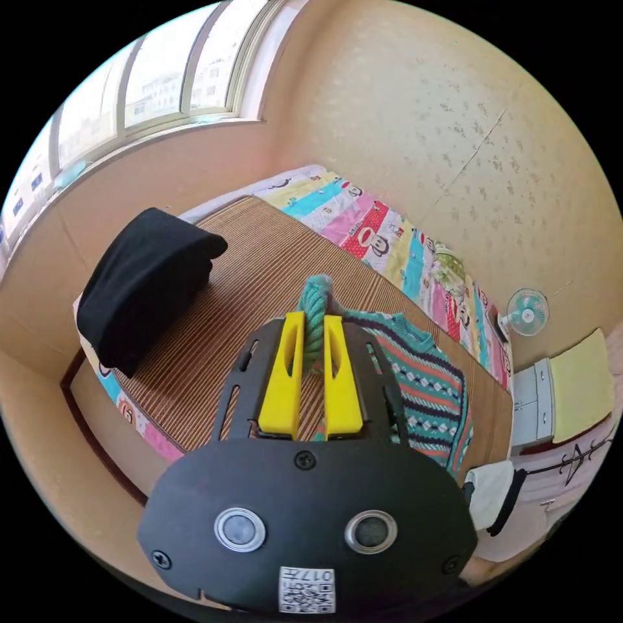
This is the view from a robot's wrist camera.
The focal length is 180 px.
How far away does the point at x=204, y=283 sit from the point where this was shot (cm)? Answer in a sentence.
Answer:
The camera sees the point at x=204, y=283 at a depth of 41.4 cm.
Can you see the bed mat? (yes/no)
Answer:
yes
